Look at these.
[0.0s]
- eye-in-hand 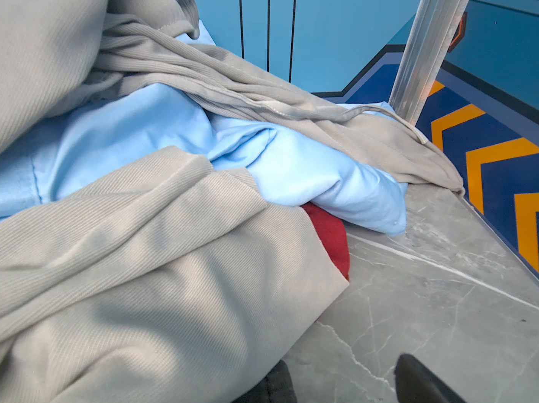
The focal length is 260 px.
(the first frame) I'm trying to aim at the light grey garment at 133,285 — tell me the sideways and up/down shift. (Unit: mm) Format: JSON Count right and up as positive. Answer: {"right_mm": -50, "up_mm": 23}
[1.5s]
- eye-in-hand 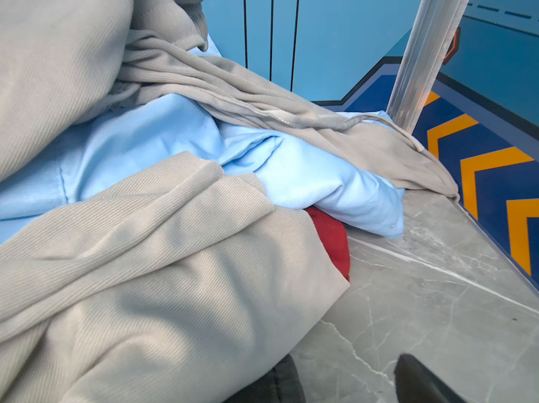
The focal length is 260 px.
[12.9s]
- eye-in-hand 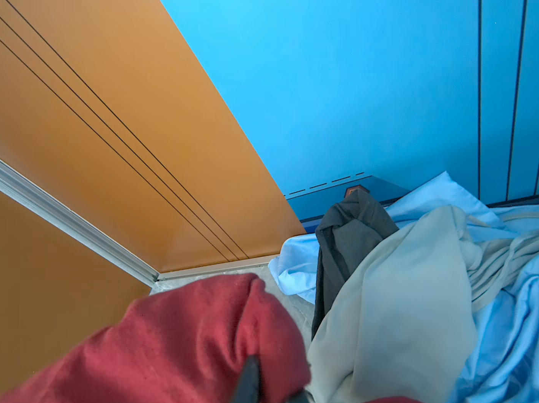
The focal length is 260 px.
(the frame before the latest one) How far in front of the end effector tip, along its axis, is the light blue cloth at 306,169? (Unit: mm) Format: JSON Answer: {"value_mm": 109}
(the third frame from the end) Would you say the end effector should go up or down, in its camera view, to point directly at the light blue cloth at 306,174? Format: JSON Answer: {"value": "up"}
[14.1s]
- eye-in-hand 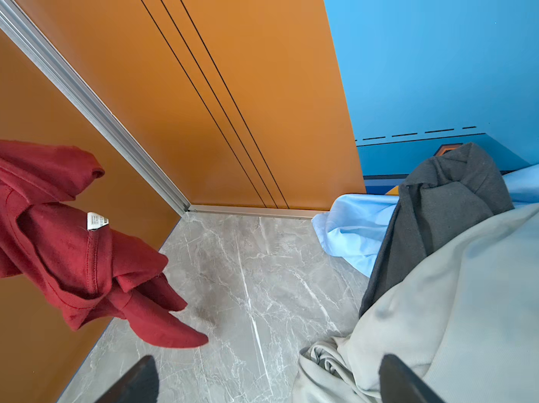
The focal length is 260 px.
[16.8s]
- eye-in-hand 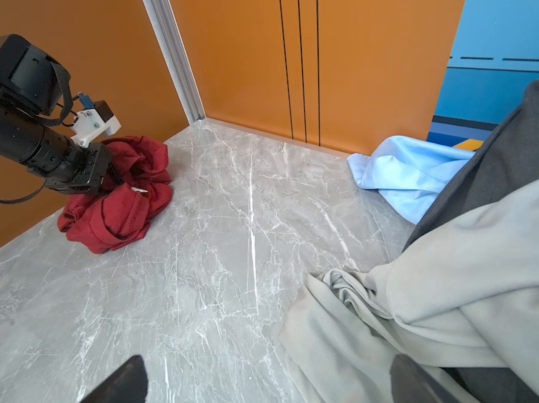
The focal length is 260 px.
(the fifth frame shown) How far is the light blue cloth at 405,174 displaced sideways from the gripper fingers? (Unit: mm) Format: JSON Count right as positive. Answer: {"right_mm": 184}
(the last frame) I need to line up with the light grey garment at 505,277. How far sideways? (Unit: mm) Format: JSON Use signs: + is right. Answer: {"right_mm": 150}
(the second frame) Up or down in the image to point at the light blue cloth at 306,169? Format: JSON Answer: {"value": "up"}
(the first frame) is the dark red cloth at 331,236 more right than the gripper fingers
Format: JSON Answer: {"value": true}
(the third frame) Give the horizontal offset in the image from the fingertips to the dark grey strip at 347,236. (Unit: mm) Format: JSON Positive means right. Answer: {"right_mm": 121}
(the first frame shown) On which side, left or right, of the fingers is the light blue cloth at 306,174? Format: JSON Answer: {"value": "right"}
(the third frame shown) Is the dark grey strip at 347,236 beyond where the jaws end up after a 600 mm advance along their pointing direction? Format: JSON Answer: {"value": false}
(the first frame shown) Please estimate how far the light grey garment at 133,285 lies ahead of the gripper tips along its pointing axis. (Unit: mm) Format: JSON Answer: {"value_mm": 15}
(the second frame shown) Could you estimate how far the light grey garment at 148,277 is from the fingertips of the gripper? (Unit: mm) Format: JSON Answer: {"value_mm": 56}
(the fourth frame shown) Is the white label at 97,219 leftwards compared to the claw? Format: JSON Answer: {"value": true}
